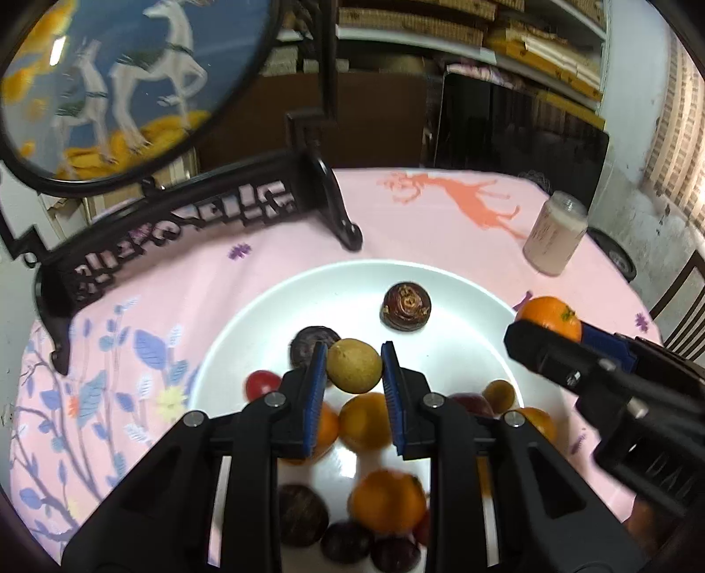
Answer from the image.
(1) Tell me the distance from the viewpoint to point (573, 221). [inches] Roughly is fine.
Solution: 9 inches
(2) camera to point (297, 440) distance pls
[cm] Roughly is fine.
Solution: 6 centimeters
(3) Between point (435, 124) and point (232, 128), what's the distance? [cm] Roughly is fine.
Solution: 72 centimeters
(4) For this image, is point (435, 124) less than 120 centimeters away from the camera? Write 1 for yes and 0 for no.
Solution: 1
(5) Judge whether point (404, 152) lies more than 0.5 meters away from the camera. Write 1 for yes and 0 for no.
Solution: 1
